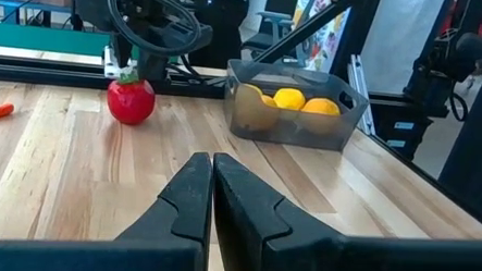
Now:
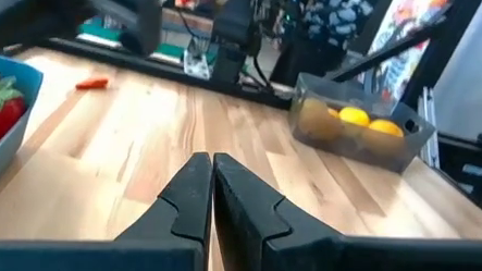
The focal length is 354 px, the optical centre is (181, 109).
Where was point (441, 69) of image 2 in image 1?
[364, 35]
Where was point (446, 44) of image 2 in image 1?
[366, 9]
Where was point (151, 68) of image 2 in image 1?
[67, 77]
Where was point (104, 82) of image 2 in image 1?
[9, 108]
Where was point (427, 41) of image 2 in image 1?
[348, 10]
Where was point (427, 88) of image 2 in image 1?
[354, 56]
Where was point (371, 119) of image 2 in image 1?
[306, 98]
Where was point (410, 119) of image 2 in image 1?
[343, 91]
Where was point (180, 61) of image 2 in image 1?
[99, 63]
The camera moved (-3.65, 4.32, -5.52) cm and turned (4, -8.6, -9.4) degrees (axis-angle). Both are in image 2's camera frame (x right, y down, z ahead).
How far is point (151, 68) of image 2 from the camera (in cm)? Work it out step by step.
Same point in image 1: (67, 77)
Lens distortion: small
Corrected for the turn = (67, 77) rotated by (-4, 8.6, 9.4) degrees = (128, 89)
Disparity in x = 128 - 151 = -23 px
Pixels from centre = 128 - 181 = -53 px
Depth = (focal length * move right - pixels from centre * move ahead) / disparity = (354 * (-3.65) - (-53) * (-5.52)) / (-23) = (-1292.1 - 292.56) / (-23) = -1584.66 / (-23) = 68.9 cm
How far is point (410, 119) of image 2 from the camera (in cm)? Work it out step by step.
Same point in image 1: (343, 91)
Lens distortion: small
Corrected for the turn = (343, 91) rotated by (-4, 8.6, 9.4) degrees = (411, 149)
Disparity in y = 149 - 119 = 30 px
Pixels from centre = 149 - 109 = 40 px
Depth = (focal length * move down - pixels from centre * move ahead) / disparity = (354 * 4.32 - 40 * (-5.52)) / 30 = (1529.28 - (-220.8)) / 30 = 1750.08 / 30 = 58.3 cm
